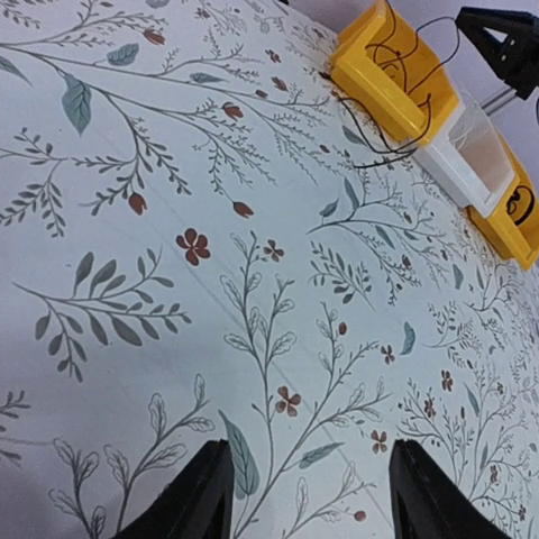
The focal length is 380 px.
Operator: To slide the yellow bin at column 514, row 227 to the horizontal centre of the photo, which way should it move, right or left?
Robot: left
Operator: To get the yellow bin at column 514, row 227 centred in the shot as soon as possible, should the camera turn left or right?
Robot: right
